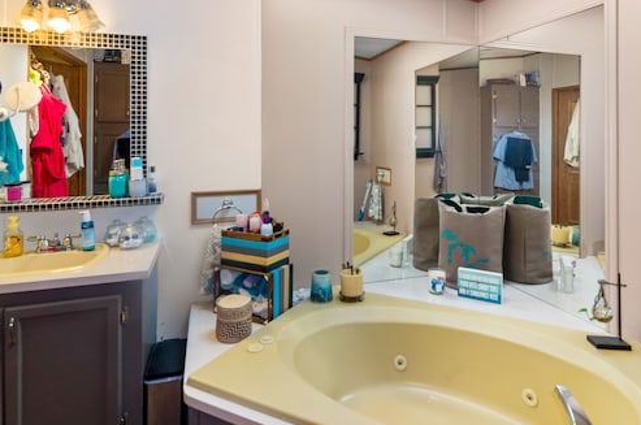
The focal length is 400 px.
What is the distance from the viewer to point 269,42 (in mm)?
2124

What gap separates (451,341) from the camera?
185 cm

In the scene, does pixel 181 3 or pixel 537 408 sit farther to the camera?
pixel 181 3

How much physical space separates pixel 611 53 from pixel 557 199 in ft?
2.39

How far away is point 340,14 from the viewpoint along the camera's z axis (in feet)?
7.22

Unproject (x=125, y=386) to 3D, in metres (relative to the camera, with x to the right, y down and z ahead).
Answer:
(-0.74, 0.66, 1.57)

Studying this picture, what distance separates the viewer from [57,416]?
1.53m

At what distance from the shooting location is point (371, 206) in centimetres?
238

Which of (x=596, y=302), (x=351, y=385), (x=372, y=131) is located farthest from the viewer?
(x=372, y=131)

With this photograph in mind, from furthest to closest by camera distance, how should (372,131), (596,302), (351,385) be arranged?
1. (372,131)
2. (351,385)
3. (596,302)

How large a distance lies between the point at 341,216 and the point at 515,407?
124 cm

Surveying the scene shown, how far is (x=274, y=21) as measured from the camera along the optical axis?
211 cm

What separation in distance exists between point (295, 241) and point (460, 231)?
3.09ft

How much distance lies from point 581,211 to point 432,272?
80 cm

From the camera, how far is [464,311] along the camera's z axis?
1.93 metres

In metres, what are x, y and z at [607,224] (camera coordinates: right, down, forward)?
(1.28, 0.05, 1.72)

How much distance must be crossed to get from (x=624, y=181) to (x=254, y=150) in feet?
5.65

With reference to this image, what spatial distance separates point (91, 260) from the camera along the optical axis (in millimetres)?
1722

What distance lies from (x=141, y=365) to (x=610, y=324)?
76.8 inches

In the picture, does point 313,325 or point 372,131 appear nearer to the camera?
point 313,325

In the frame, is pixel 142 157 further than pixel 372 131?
No

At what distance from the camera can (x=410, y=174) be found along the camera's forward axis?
7.92ft

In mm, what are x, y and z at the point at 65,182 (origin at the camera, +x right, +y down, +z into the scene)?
(-1201, -145, 1910)
